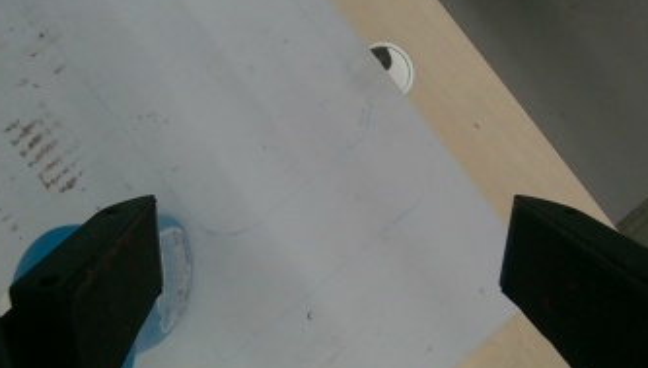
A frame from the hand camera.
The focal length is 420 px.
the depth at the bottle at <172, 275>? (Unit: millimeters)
326 mm
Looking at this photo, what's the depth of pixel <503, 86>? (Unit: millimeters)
409 mm
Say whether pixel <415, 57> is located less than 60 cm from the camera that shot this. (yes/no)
Yes
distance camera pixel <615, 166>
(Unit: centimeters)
118.7 cm
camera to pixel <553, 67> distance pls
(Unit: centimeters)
118.8 cm
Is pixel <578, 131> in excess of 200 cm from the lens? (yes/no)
No
